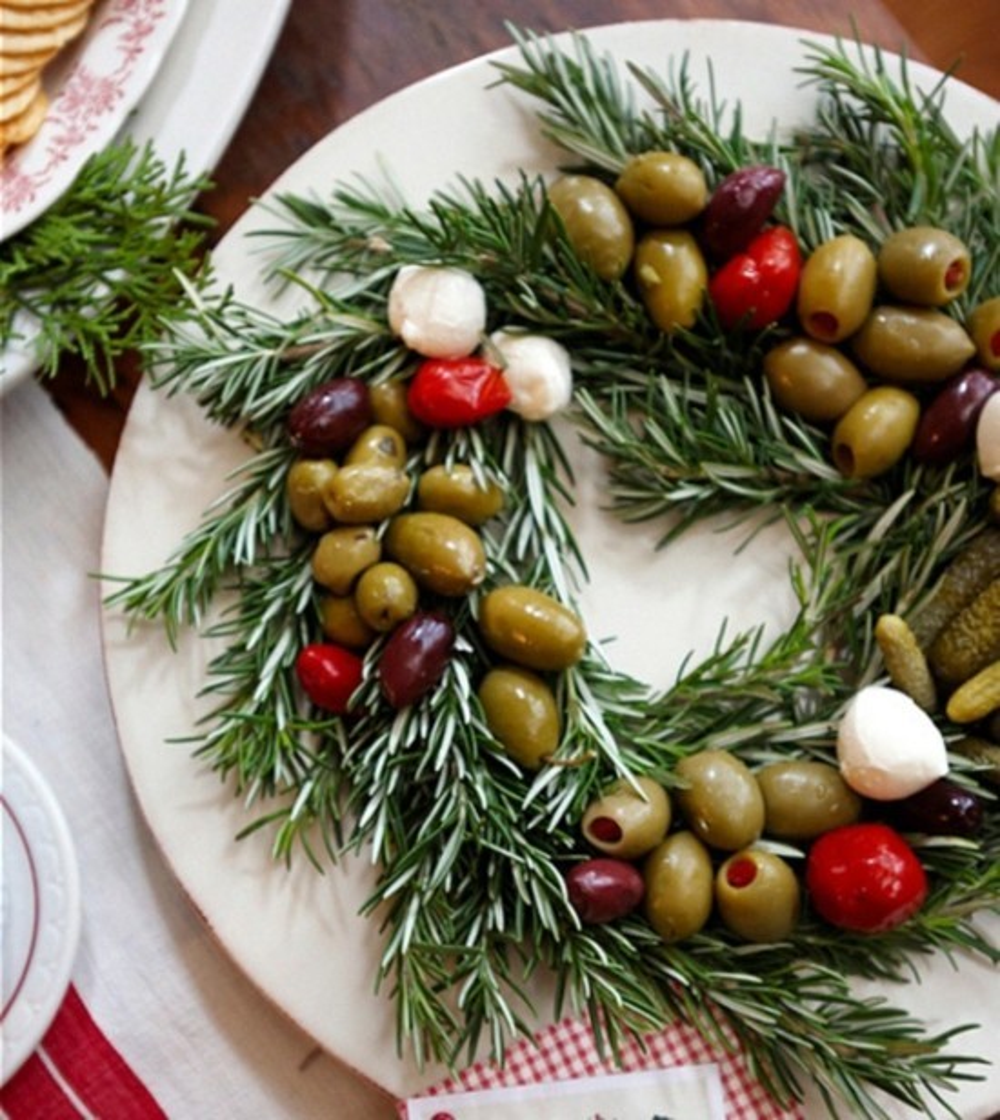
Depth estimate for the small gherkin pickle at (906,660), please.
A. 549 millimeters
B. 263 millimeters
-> A
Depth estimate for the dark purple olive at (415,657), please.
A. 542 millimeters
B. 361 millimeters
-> A
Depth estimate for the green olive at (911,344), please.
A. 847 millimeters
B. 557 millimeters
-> B
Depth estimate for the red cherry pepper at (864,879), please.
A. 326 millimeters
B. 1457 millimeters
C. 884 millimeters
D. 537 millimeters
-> D
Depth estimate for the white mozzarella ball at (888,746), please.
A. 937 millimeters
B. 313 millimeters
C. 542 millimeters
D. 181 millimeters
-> C
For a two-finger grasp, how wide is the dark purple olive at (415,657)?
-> 15 millimeters
